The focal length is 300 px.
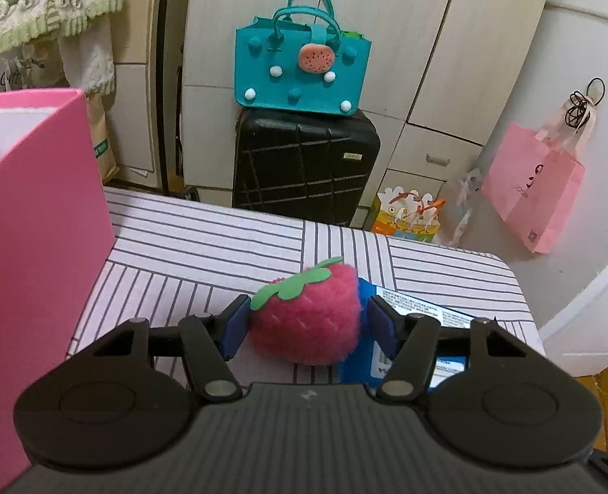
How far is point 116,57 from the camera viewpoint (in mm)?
732

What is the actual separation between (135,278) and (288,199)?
25.04 inches

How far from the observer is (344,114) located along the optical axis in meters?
0.675

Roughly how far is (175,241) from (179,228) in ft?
0.041

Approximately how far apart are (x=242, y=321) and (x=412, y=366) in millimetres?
86

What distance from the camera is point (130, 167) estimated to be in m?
1.066

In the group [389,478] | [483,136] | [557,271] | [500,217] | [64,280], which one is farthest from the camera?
[483,136]

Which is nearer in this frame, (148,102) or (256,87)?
(256,87)

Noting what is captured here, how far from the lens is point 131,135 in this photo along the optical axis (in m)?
0.961

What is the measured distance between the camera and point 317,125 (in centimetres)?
66.3

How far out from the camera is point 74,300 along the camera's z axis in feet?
0.439

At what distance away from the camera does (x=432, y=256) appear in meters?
0.245

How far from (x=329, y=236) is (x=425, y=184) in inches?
37.49

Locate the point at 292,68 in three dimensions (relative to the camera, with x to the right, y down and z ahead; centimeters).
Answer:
(-2.6, -39.2, 58.3)

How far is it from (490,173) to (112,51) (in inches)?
51.56

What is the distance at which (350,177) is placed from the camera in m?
0.753

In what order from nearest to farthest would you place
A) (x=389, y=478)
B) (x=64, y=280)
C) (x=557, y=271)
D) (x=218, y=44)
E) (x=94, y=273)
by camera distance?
1. (x=389, y=478)
2. (x=64, y=280)
3. (x=94, y=273)
4. (x=557, y=271)
5. (x=218, y=44)

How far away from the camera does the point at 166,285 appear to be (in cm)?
17.5

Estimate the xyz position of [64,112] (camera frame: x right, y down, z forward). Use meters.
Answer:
(-0.111, -0.060, 0.096)

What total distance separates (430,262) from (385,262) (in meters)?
0.045

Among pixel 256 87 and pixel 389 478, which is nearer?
pixel 389 478

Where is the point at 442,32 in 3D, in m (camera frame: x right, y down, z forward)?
(0.398, -0.607, 0.633)

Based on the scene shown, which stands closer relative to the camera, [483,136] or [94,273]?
[94,273]
